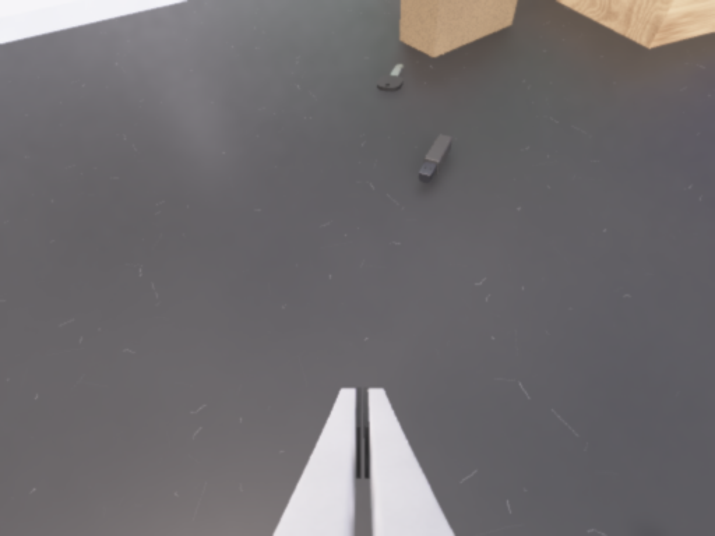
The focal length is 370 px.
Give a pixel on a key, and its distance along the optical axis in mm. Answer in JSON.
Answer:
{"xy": [391, 80], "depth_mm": 319}

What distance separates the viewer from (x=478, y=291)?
0.192 meters

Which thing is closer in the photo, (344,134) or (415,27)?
(344,134)

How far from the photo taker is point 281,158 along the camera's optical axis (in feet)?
0.885

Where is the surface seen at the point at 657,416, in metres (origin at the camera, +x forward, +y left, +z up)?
(0.150, -0.122, -0.061)

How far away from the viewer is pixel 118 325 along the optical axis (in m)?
0.194

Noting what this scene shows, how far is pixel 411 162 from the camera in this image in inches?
10.10

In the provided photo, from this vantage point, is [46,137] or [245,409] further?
[46,137]

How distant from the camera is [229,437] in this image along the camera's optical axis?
157mm

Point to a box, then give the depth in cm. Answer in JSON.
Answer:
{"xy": [451, 23], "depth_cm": 32.9}

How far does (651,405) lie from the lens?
0.153m

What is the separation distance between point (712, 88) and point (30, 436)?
48.5 cm

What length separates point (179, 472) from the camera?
0.151 meters

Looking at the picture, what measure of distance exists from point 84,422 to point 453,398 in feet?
0.541

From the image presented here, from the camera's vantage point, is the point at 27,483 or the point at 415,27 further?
the point at 415,27

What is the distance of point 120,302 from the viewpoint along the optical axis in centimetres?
20.3

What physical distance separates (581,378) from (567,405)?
0.015 metres

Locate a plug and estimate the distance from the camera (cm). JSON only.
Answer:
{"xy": [435, 158], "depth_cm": 23.9}

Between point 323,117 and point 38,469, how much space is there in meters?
0.272

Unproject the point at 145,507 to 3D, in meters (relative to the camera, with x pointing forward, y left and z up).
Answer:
(0.144, 0.083, -0.094)
